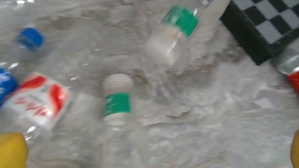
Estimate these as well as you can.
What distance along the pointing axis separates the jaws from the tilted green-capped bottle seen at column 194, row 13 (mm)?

220mm

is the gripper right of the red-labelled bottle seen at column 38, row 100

yes

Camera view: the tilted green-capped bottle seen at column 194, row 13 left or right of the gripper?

right

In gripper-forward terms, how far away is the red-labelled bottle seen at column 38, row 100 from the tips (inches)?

6.4in

